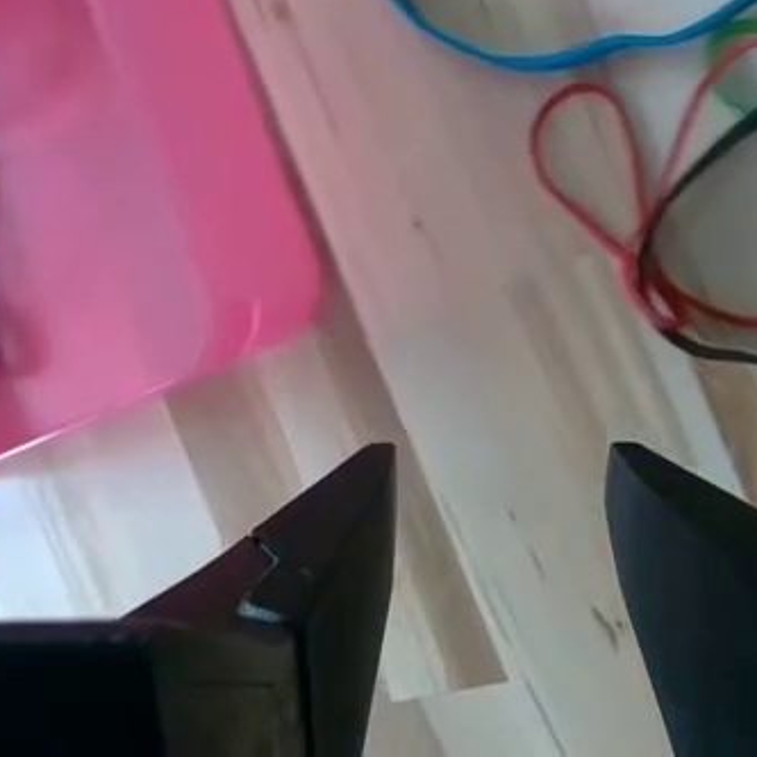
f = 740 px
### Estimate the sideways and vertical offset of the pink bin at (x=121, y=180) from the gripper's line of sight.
12.6 cm left, 2.5 cm up

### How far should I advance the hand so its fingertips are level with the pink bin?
Approximately 16.8 cm

